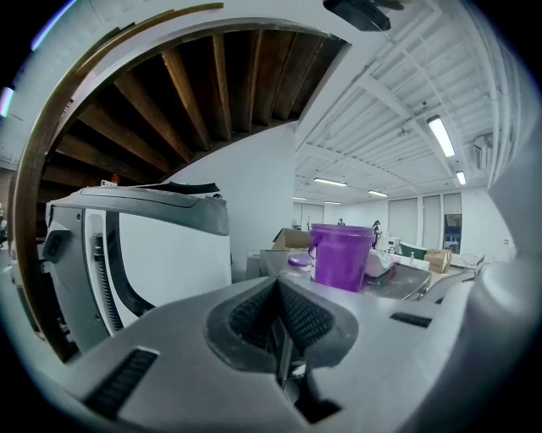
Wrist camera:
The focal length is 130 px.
distance camera the purple tub at x=342, y=257
[1] 0.25 metres
[2] 0.12 metres
=> [1]
I want the depth gap: how far behind the spot at pixel x=194, y=156 is the spot at pixel x=362, y=164?
[1] 4.41 metres
[2] 2.50 metres
[3] 1.42 metres
=> [3]
Work out how far the spot at pixel x=371, y=156 is from the camera's viewpoint.
[1] 2.32 metres
[2] 1.39 metres
=> [1]
From where the camera stands, is the spot at pixel x=257, y=157 or the spot at pixel x=215, y=216 closer?
[1] the spot at pixel x=215, y=216
[2] the spot at pixel x=257, y=157
=> [1]
Which has more distance from the camera: the spot at pixel x=196, y=160 or the spot at pixel x=350, y=197?
[1] the spot at pixel x=196, y=160
[2] the spot at pixel x=350, y=197
=> [2]
how far is it the purple tub at x=342, y=257 to the spot at pixel x=350, y=197
[1] 15.37 metres
[2] 10.75 metres
[3] 5.26 metres
[4] 7.52 metres
=> [3]
